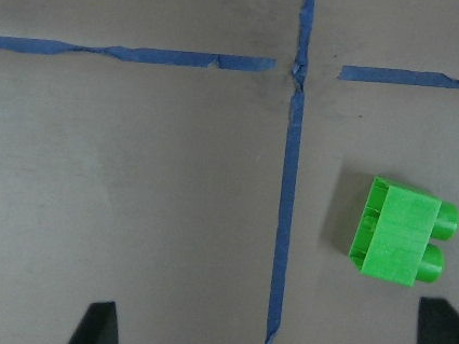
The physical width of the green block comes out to 5.4 cm.
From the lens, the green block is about 33.2 cm away.
